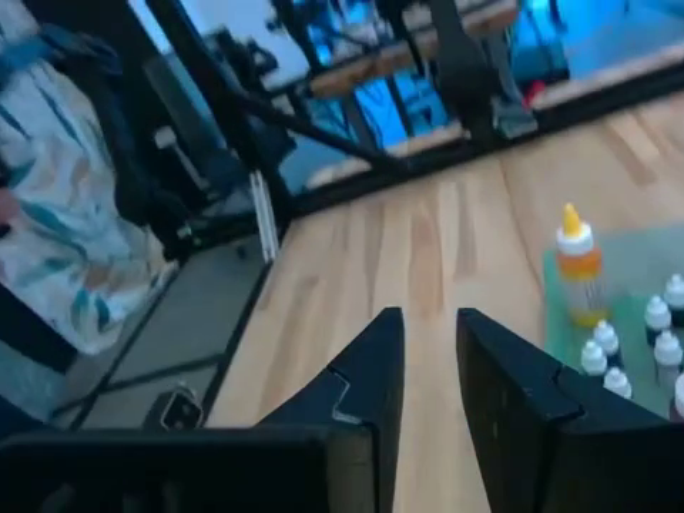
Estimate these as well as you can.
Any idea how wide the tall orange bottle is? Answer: Approximately 3.3 cm
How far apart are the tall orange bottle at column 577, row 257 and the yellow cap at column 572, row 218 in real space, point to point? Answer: Approximately 3.0 cm
